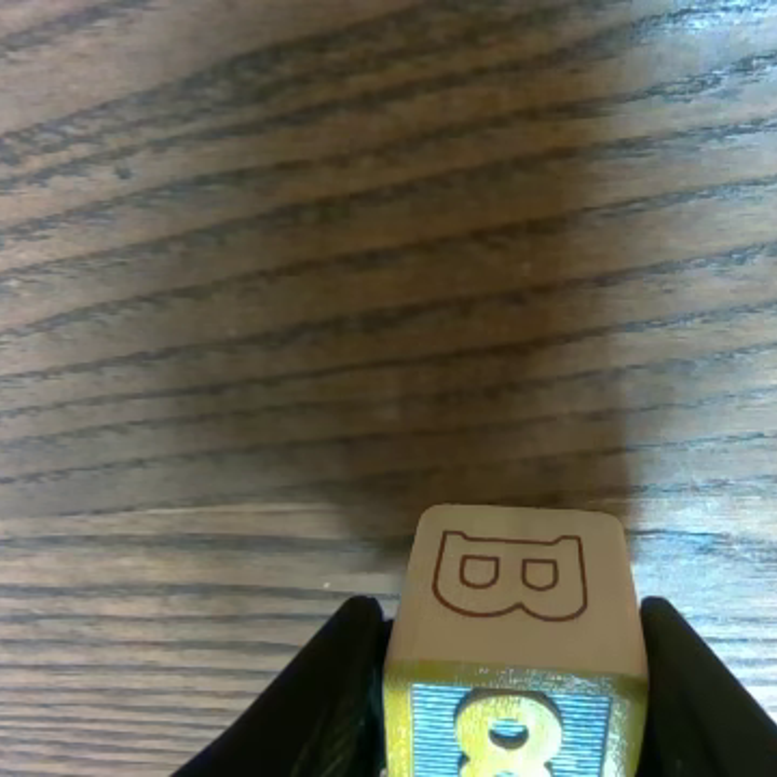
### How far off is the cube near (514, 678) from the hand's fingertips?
2.3cm.

